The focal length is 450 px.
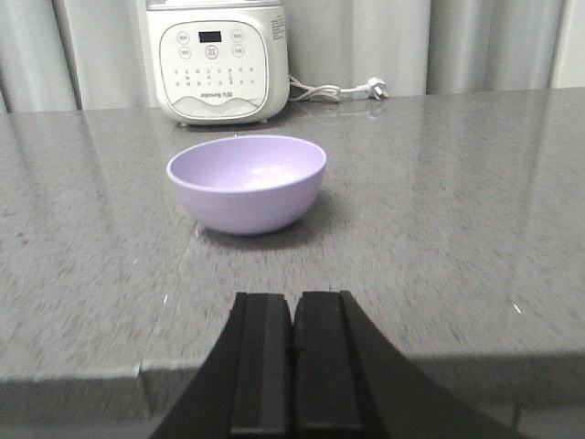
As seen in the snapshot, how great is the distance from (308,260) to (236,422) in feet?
0.900

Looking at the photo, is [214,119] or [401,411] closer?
[401,411]

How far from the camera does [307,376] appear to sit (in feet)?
0.272

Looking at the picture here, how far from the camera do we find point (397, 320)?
27.8 cm

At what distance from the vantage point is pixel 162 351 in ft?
0.868

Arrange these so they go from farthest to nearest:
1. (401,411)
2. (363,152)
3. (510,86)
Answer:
(510,86) → (363,152) → (401,411)

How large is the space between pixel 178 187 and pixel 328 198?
0.506ft

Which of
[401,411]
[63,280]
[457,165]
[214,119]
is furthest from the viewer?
[214,119]

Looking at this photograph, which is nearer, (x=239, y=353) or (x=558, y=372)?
(x=239, y=353)

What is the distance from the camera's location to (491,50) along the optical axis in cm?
83.5

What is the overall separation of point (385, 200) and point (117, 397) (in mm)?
280

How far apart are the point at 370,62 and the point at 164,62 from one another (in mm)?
373

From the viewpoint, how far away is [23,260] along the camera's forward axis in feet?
1.197

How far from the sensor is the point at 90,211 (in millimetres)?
441

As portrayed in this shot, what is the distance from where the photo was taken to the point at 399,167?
50.6cm

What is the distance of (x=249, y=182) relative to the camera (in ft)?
1.435

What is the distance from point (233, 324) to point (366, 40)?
2.569 ft

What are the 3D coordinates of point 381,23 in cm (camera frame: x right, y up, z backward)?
(15.5, 31.5, -78.8)

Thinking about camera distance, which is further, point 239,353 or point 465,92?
point 465,92

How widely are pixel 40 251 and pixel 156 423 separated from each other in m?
0.191

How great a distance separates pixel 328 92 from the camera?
797 mm

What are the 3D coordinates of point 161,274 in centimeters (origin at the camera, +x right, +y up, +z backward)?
(-9.6, -5.2, -33.5)

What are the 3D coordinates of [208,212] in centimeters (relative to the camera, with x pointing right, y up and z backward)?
(-6.3, -0.6, -34.3)
